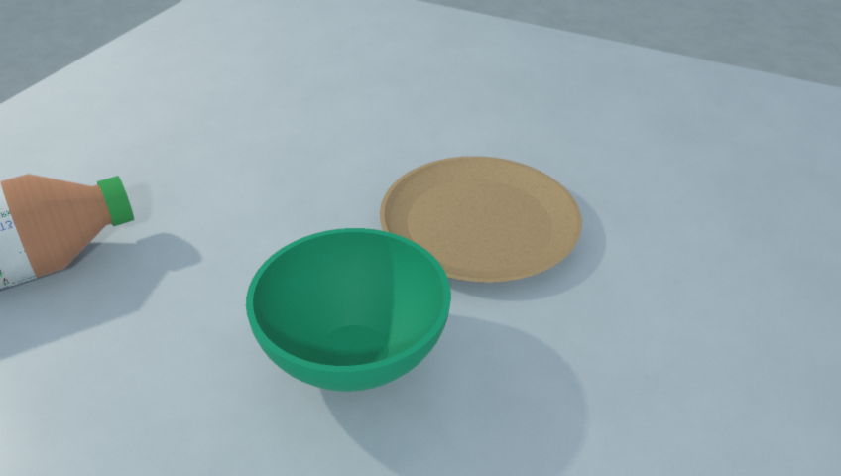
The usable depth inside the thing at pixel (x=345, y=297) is 4.5cm.
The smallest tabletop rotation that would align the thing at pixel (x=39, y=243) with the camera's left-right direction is 31°.
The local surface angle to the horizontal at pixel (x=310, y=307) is 44°.
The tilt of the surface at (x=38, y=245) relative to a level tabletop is 78°.
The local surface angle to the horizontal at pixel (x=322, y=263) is 65°.
